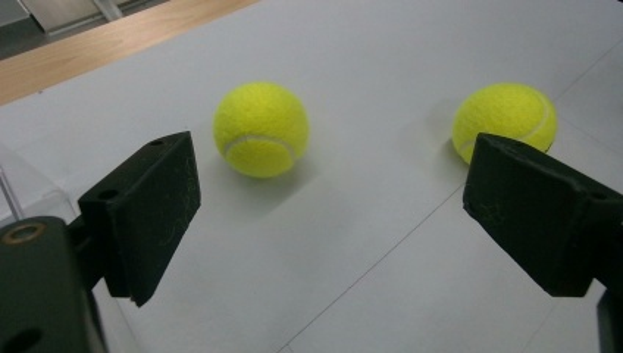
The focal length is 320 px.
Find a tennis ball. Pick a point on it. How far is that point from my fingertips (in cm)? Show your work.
Where the fingertips would meet: at (325, 162), depth ≈ 10.8 cm
Tennis ball: at (260, 130), depth ≈ 19.5 cm
Ahead = object depth − fingertip depth = 19.5 − 10.8 = 8.7 cm
Right of the fingertips ≈ -3.6 cm
Down from the fingertips ≈ -2.4 cm
Distance = √(ahead² + right² + down²) = √(8.7² + (-3.6)² + (-2.4)²) = 9.7 cm
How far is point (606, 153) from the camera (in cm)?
27.1
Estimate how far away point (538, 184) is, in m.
0.07
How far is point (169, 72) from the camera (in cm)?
30.3
